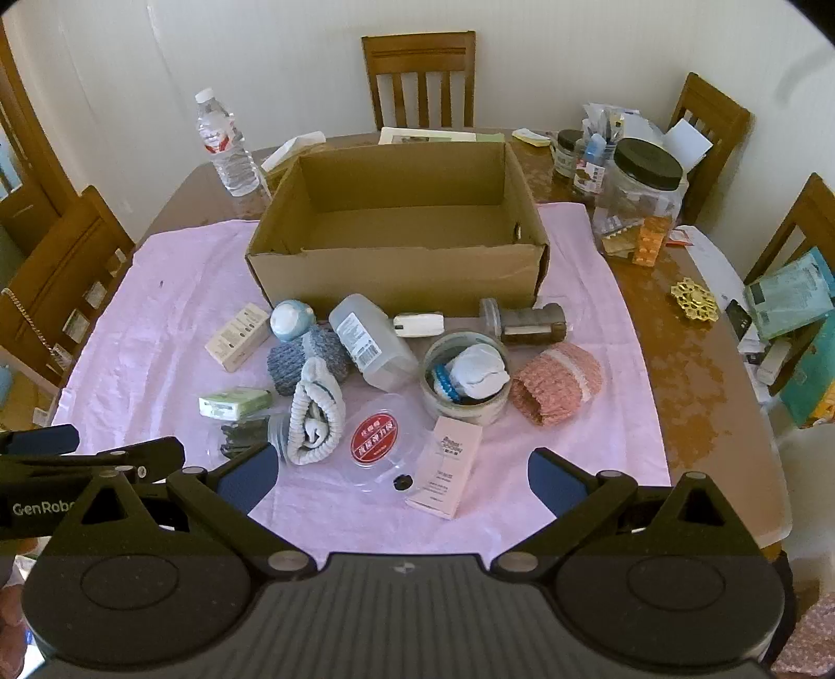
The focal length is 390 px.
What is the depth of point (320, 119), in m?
1.265
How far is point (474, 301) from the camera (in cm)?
38.7
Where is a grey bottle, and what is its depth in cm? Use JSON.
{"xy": [373, 342], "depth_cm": 33.1}
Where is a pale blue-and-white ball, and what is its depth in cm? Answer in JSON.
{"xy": [291, 320], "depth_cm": 37.4}
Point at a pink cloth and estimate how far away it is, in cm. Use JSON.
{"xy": [157, 335], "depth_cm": 44.6}
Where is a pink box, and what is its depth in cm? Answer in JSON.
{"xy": [446, 473], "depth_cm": 29.5}
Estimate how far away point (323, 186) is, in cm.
50.8
